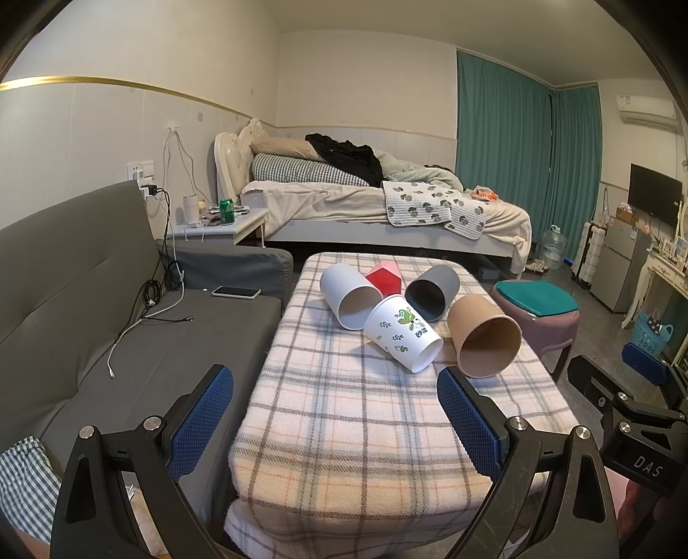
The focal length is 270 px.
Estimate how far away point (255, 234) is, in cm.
143.7
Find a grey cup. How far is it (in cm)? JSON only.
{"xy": [431, 293], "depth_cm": 43.3}
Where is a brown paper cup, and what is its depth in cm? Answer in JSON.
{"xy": [486, 336], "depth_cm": 34.0}
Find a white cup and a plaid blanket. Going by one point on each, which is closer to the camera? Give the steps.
White cup: pixel (395, 325), depth ≈ 30.1 cm
Plaid blanket: pixel (349, 461), depth ≈ 20.1 cm
Comparison: 20.1 < 30.1
Answer: plaid blanket
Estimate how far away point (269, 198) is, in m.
1.500
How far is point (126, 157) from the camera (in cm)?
68.3
